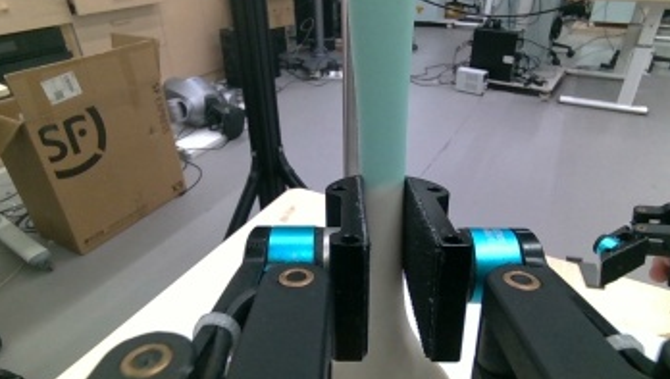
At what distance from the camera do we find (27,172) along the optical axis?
1440mm

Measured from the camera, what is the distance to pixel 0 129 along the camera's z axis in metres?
1.309

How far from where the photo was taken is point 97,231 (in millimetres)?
1599

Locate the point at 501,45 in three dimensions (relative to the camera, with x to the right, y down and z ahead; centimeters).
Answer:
(121.9, -105.5, 303.3)

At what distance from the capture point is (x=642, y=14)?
9.687 feet

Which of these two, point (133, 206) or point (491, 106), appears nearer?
point (133, 206)

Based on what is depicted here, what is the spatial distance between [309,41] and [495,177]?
7.975 ft

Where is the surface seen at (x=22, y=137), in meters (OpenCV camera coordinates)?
(-0.993, -0.165, 1.339)

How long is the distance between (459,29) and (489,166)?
3582 mm

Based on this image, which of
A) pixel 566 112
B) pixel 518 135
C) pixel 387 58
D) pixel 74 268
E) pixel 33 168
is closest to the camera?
pixel 387 58

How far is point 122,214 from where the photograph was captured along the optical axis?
1674mm

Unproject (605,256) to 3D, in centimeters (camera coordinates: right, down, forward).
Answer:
(17.7, 4.4, 26.7)

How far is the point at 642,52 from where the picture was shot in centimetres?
262.6

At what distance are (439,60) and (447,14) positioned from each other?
6.718 ft

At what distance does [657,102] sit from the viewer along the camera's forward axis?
2.885 m

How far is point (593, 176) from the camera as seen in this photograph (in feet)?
6.592

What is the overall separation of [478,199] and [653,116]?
171.8cm

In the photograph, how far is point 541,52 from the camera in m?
3.256

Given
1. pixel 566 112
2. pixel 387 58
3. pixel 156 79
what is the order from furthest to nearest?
pixel 566 112 > pixel 156 79 > pixel 387 58

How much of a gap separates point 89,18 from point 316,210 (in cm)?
242.0

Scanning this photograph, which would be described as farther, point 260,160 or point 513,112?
point 513,112

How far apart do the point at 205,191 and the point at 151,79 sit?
1.795 ft
